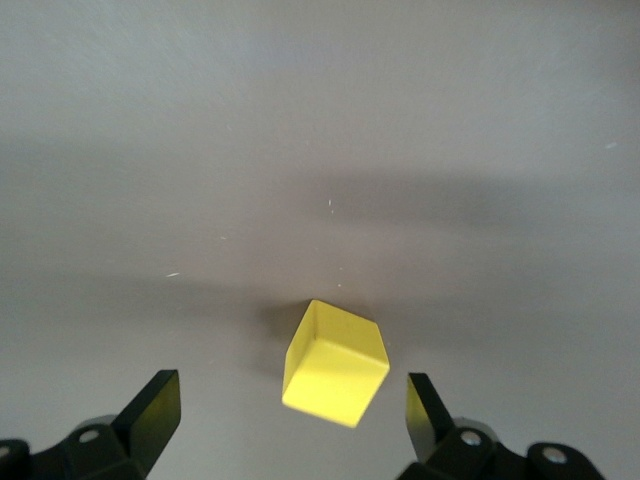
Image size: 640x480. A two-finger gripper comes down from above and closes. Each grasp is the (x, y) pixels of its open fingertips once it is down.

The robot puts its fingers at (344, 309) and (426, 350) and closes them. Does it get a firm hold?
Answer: No

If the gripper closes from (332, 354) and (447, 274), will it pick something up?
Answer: No

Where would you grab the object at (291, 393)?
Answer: [[280, 390], [391, 320]]

